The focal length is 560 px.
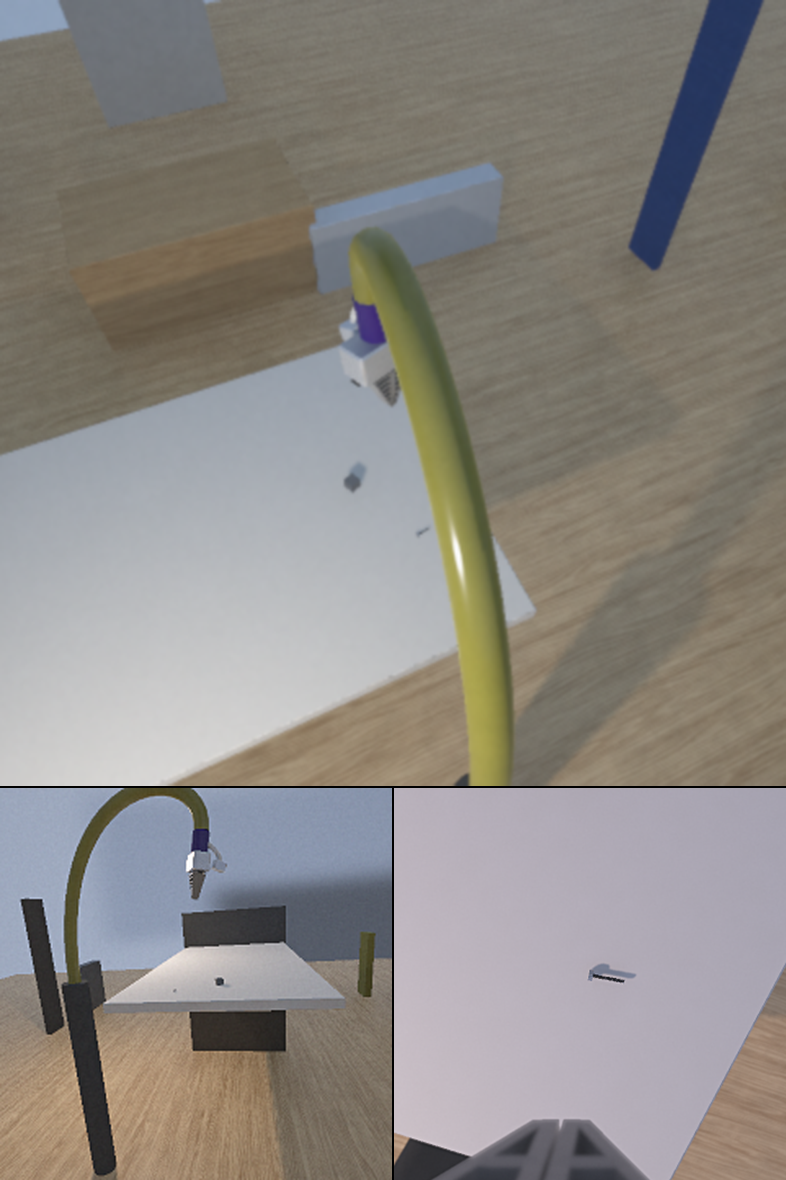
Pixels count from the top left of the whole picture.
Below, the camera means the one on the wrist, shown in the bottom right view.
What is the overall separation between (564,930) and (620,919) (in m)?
0.04

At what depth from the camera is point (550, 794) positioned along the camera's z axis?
0.32 metres

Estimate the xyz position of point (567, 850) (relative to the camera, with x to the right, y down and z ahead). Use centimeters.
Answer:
(-1.3, -7.8, 33.2)

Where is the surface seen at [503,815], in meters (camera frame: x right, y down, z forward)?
(-0.049, -0.096, 0.328)

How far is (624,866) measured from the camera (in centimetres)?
33.3

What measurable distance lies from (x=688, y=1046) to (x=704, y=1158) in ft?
3.48

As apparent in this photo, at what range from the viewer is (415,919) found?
359 mm

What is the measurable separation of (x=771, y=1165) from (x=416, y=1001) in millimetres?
1185

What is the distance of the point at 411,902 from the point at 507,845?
0.07m

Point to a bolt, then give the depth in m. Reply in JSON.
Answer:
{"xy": [603, 977], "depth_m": 0.358}

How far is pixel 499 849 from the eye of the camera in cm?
33.6

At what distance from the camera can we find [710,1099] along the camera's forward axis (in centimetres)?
39.4

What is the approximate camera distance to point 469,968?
1.212 feet

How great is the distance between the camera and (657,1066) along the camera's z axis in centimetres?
38.7

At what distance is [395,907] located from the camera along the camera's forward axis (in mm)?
357
